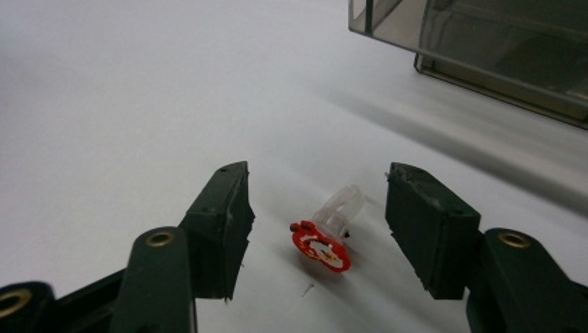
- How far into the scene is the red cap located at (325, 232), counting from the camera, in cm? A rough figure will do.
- It's about 11 centimetres away.
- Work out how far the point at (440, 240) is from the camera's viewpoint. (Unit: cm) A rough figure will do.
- 7 centimetres from the camera.
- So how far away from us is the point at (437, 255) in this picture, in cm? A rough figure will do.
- I'd say 7 centimetres.
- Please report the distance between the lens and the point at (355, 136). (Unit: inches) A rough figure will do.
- I'd say 6 inches.
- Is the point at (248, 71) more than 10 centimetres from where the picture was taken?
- yes
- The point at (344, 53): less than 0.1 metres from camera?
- no
